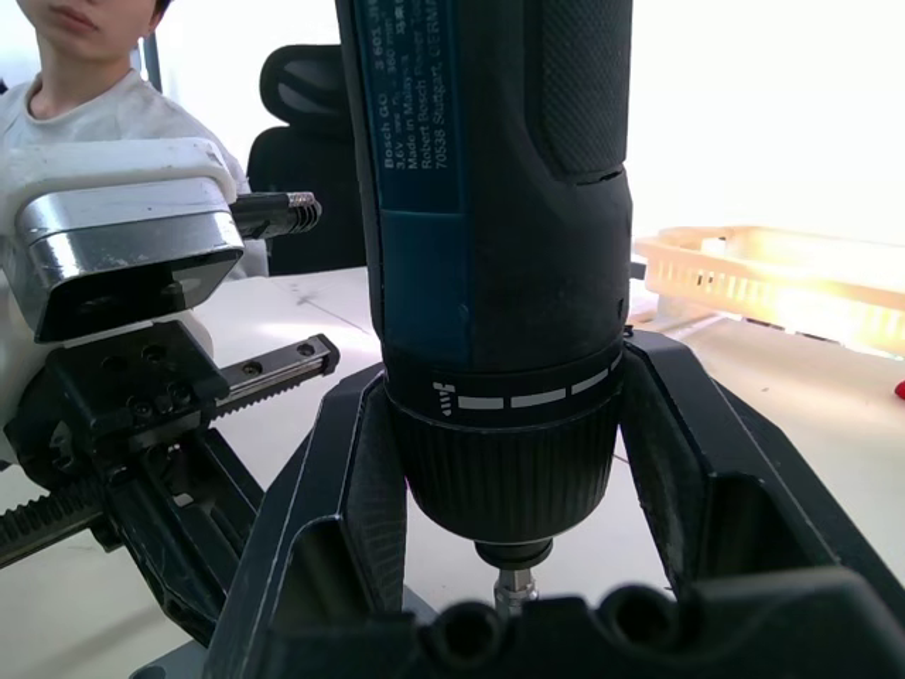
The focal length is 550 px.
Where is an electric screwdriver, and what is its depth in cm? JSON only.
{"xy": [491, 105], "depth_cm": 6.0}
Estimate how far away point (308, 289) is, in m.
0.633
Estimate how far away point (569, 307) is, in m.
0.070
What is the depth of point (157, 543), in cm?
12.4
